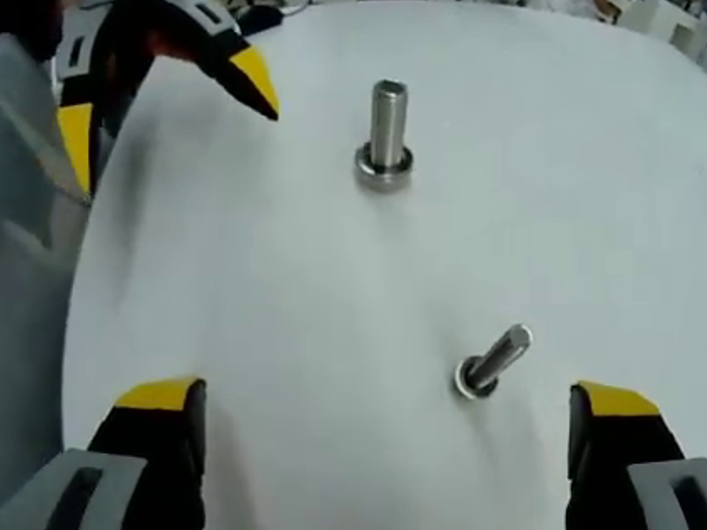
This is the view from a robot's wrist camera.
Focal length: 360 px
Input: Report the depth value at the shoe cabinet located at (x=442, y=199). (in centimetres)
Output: Not in frame.
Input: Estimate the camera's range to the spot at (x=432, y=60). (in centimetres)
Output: 32.8 cm.
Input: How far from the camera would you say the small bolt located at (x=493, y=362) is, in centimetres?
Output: 12.4 cm.
